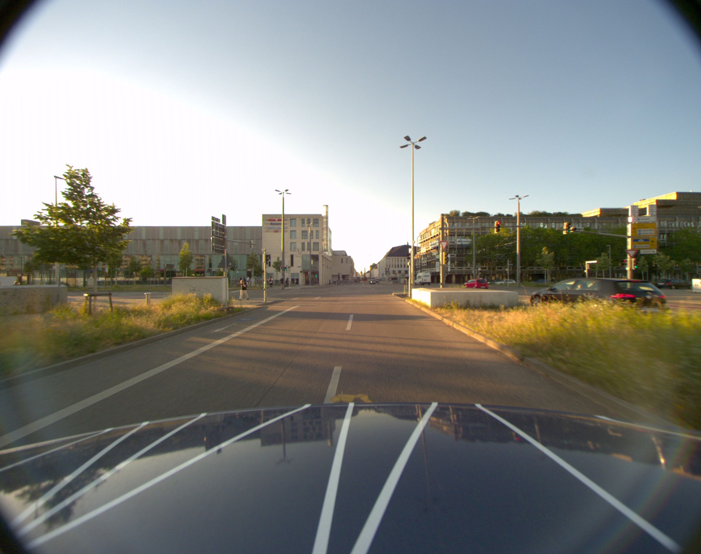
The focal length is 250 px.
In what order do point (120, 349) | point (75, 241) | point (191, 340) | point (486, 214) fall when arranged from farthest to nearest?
point (486, 214), point (75, 241), point (191, 340), point (120, 349)

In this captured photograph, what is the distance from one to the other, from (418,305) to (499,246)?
65593 mm

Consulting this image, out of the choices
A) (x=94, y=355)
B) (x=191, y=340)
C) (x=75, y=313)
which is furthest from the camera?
(x=75, y=313)

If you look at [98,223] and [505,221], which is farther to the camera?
[505,221]

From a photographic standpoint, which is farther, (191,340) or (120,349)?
(191,340)

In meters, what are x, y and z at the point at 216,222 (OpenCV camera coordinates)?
(-11.46, -4.86, 20.79)

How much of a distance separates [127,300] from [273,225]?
53.9 m

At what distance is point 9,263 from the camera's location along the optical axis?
7023 cm

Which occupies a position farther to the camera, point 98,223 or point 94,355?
point 98,223

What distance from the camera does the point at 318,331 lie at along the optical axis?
773 centimetres

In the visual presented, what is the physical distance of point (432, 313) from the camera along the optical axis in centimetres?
988

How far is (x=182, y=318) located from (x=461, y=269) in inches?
3085

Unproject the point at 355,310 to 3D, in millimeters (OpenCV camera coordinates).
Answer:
(165, 1516, 12113)

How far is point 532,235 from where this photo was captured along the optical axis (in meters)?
65.0

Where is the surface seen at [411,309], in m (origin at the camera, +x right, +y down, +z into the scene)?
(2.88, 1.44, 11.94)

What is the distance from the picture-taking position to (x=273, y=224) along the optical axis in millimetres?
72448

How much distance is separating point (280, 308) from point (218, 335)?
6.18 metres

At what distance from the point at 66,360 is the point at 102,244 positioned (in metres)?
7.25

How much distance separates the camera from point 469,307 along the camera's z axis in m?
10.4

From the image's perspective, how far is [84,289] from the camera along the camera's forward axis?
1332 inches

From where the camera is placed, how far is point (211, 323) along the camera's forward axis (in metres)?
8.98

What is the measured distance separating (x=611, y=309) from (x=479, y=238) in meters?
67.8

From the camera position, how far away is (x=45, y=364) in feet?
15.3
